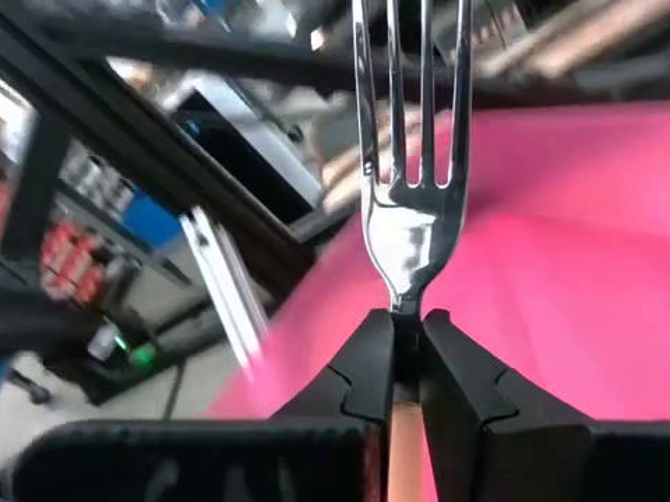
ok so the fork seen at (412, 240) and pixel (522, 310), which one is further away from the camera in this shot pixel (522, 310)
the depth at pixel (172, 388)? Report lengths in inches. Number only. 16.0
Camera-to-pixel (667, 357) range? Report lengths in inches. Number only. 6.7
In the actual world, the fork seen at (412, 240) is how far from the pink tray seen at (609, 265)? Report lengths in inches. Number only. 6.5
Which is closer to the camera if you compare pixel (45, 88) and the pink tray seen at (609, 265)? pink tray seen at (609, 265)
